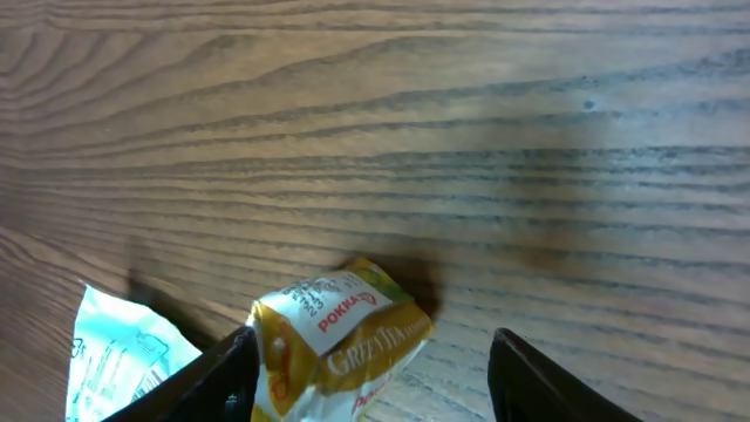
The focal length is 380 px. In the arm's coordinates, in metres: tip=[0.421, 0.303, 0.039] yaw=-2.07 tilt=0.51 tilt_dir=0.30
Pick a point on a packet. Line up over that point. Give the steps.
Packet: at (341, 341)
Spot straight below the gripper: (391, 326)
Gap right in the image ≈ -0.008 m
Gap up in the image ≈ 0.002 m
Image right, in the arm's axes = (cos(yaw), sin(yaw)) = (cos(-2.07), sin(-2.07)) = (-0.479, -0.878)
Image up, in the arm's axes = (-sin(yaw), cos(yaw)) = (0.878, -0.479)
Move = gap right × image right + gap up × image up = -0.008 × (-0.479, -0.878) + 0.002 × (0.878, -0.479) = (0.006, 0.006) m
New position = tip + move = (0.421, 0.303) + (0.006, 0.006) = (0.427, 0.309) m
Length of the move = √(0.006² + 0.006²) = 0.008 m
Lined up before moving (within 0.02 m)? 0.008 < 0.02, so yes
